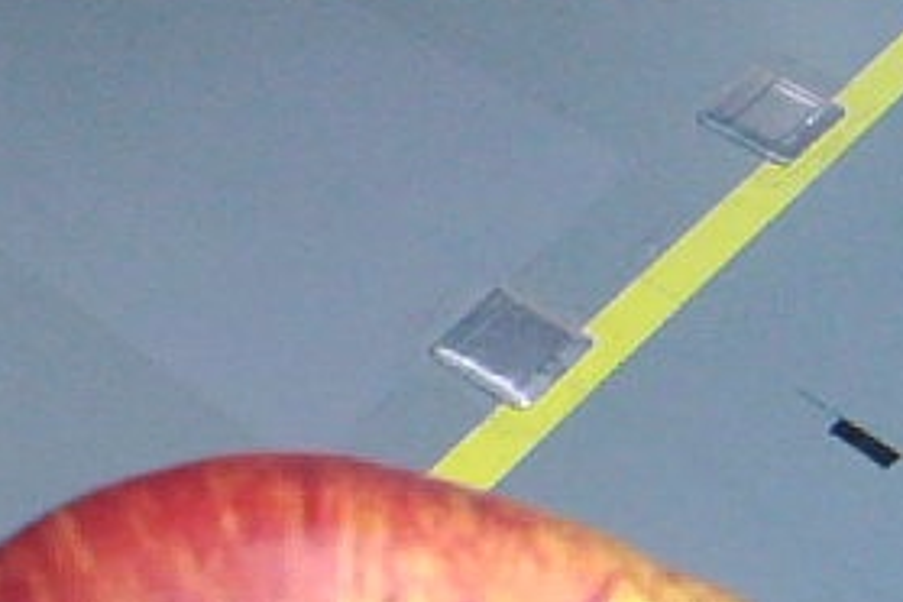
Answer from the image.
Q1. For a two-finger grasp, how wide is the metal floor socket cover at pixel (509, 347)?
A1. approximately 11.4 cm

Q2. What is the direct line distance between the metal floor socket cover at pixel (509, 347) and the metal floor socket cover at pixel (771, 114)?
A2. approximately 45.5 cm

